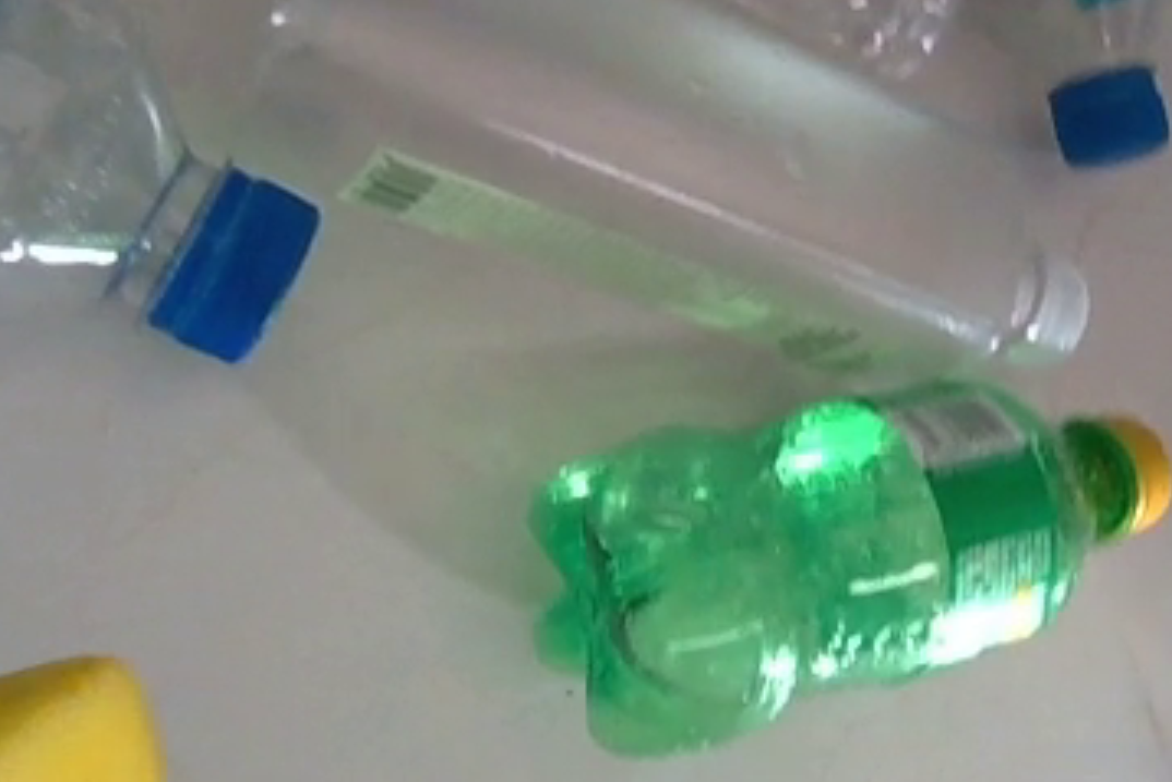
is the green bottle too wide for a gripper opening of 4 inches?
Answer:
no
which direction does the green bottle have to move sideways to be centered in the pic?
Answer:
left
